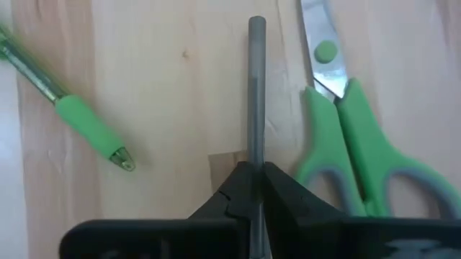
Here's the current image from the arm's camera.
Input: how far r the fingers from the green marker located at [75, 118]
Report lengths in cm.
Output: 8.7 cm
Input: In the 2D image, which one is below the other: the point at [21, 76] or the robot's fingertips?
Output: the robot's fingertips
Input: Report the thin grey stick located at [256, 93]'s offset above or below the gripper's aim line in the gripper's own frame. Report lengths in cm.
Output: up: 3.3 cm
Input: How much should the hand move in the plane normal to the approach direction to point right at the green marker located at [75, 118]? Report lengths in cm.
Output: left: 8.3 cm, then up: 2.3 cm
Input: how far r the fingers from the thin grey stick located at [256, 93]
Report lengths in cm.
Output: 3.7 cm
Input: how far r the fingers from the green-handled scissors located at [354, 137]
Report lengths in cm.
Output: 5.1 cm
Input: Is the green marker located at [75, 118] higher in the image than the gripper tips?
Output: yes
